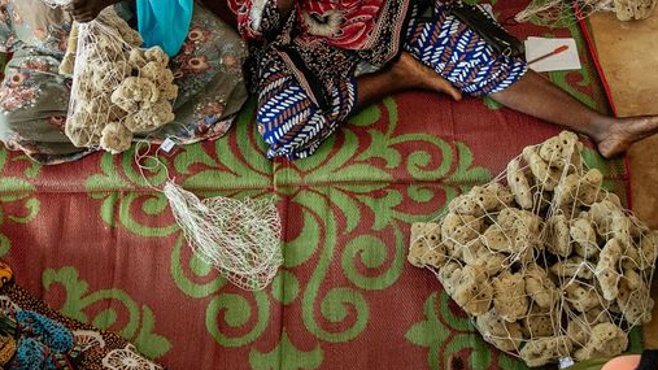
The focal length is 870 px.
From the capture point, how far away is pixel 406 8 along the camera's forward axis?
2.87m

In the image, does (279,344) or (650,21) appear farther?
(650,21)

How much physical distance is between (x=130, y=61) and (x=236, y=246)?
2.15 feet

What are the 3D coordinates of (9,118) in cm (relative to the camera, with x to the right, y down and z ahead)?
(-103, -21, 274)

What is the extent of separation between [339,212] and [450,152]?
424 millimetres

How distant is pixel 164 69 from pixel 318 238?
2.35 feet

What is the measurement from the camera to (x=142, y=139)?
2907mm

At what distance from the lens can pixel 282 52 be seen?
2.84 meters

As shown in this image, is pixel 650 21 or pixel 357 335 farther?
pixel 650 21

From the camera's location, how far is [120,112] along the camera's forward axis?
2.67 m

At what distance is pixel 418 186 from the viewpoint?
2820 millimetres

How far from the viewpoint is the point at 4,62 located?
3.18m

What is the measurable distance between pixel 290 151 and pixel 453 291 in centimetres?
72

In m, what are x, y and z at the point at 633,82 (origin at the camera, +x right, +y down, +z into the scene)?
(1.06, -0.36, 3.04)

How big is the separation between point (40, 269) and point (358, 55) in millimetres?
1251

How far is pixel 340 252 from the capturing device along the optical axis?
273 centimetres

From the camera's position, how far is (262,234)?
2.74 metres

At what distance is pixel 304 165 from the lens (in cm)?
287

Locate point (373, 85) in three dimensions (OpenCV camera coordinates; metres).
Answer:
(0.15, -0.34, 2.91)

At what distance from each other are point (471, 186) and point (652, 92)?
0.76 metres
